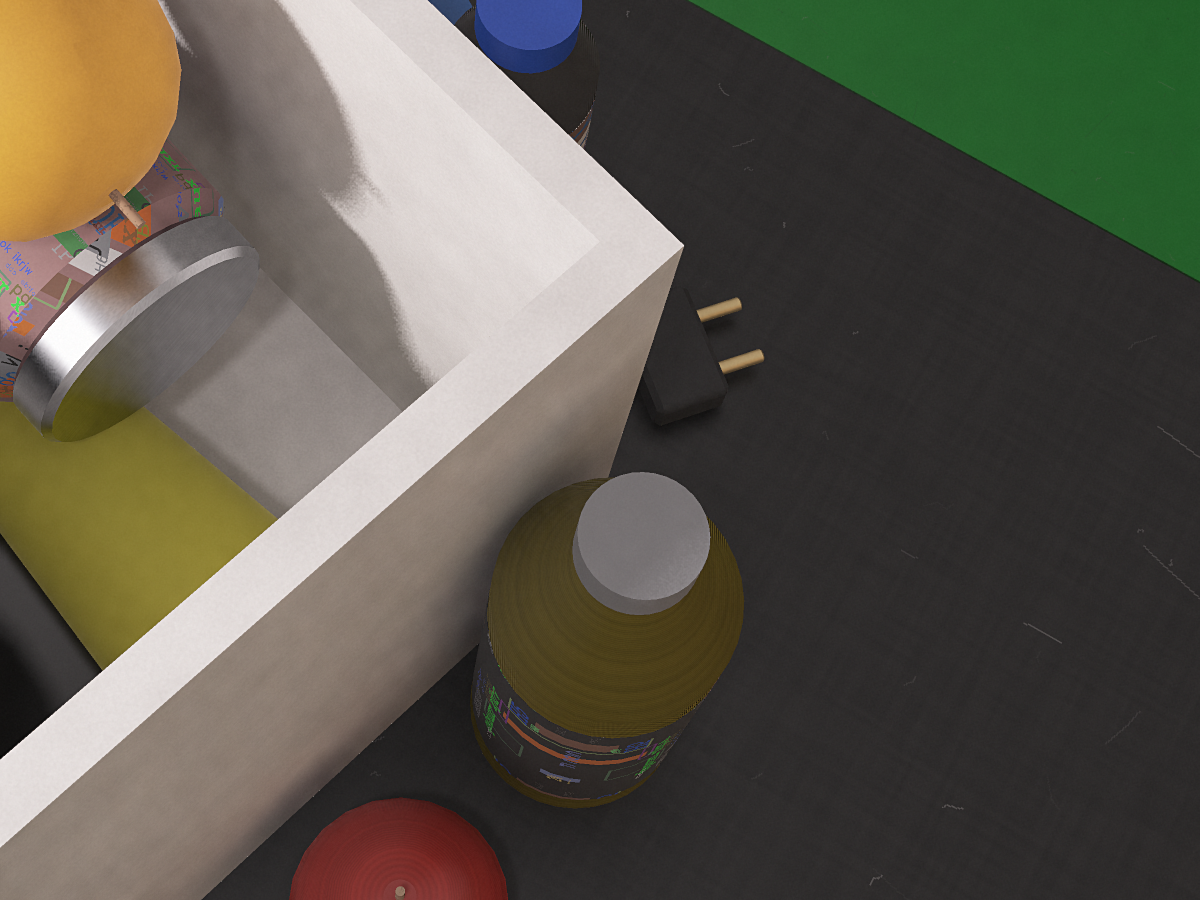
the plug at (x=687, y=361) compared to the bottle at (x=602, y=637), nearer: the bottle
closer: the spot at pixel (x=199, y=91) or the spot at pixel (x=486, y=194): the spot at pixel (x=486, y=194)
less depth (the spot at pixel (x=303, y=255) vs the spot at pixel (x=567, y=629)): the spot at pixel (x=567, y=629)
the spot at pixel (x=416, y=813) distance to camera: 567 mm
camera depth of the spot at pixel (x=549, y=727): 526 mm
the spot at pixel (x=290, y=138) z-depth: 549 mm
